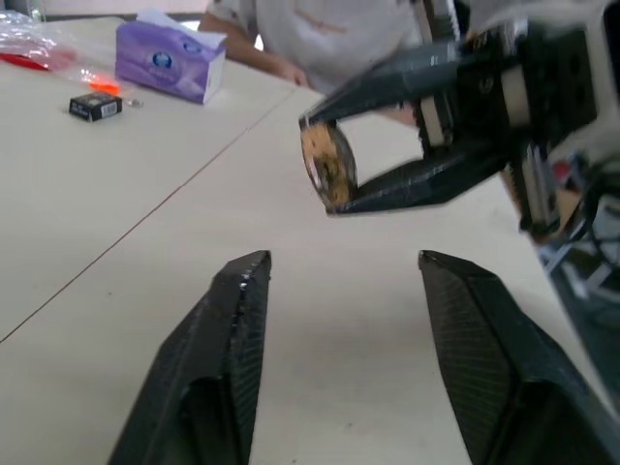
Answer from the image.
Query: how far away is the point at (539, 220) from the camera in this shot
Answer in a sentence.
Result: The point at (539, 220) sits about 5.5in away.
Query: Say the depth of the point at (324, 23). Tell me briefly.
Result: Depth: 32.5in.
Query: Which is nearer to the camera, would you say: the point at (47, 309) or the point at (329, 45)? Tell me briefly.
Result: The point at (47, 309).
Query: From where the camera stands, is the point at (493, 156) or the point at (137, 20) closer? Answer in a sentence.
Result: The point at (493, 156) is closer to the camera.
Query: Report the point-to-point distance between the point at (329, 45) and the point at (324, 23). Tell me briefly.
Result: Looks like 1.8in.
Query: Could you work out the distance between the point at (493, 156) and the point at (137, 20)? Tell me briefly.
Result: 19.7in or so.
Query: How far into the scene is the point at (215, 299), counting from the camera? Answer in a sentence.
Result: It's 2.9in away.
